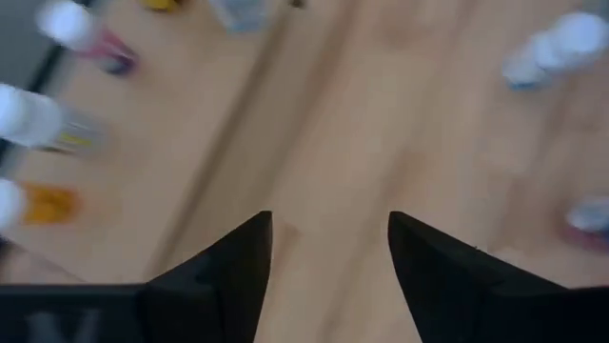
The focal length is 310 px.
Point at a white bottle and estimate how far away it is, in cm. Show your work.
Pixel: (567, 47)
Edge pixels: (546, 31), (566, 71)
Apparent span = √((566 − 546)² + (71 − 31)²) = 45 px
Actual span ≈ 4.4 cm
Depth = focal length × actual span ÷ apparent span = 310 × 4.4 ÷ 45 = 30.3 cm
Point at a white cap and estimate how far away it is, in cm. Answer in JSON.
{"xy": [64, 19], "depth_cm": 26.9}
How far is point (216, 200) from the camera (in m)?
0.37
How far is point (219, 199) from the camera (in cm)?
36.7
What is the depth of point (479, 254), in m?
0.07
